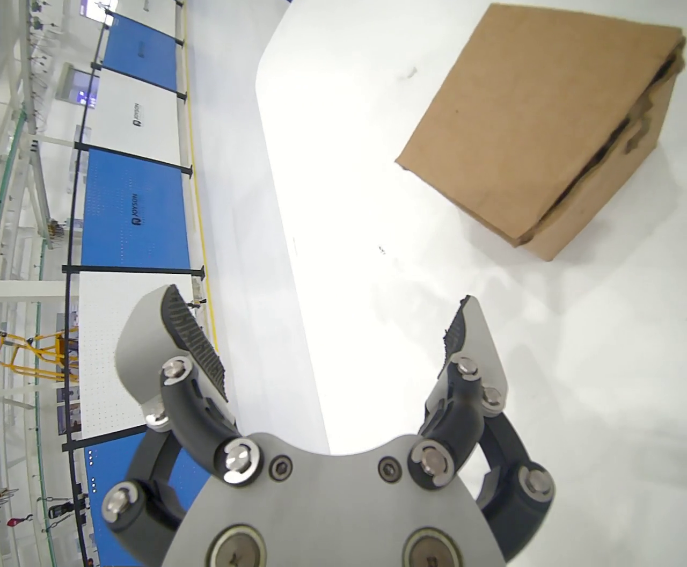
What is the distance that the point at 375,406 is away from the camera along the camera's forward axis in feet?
0.828

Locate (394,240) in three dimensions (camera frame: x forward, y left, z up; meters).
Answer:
(0.238, -0.055, 0.046)

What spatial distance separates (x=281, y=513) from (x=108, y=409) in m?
2.717

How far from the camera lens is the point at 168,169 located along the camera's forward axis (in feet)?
9.819

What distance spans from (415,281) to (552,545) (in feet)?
0.667

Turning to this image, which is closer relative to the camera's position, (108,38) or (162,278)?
(162,278)

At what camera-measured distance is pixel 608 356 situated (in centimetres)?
13.3

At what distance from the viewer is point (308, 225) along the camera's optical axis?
0.333 metres

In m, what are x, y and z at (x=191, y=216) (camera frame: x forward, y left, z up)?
(3.005, 1.695, 0.876)

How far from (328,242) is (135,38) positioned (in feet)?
17.157

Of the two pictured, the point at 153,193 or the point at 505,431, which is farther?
the point at 153,193

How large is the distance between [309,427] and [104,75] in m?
4.486

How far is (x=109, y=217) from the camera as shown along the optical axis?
2401mm

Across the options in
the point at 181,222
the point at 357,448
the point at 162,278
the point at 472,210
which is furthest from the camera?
the point at 181,222

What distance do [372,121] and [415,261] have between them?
0.503 feet

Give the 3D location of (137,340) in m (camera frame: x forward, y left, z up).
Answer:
(0.075, 0.059, -0.015)

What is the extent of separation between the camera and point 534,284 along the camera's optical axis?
160 millimetres

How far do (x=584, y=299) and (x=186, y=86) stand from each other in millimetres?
4995

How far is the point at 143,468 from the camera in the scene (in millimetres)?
65

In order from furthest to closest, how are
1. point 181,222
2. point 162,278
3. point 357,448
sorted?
point 181,222, point 162,278, point 357,448

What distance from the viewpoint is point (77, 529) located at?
1.537 metres

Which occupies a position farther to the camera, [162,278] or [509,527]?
[162,278]

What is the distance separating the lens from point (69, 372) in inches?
73.52
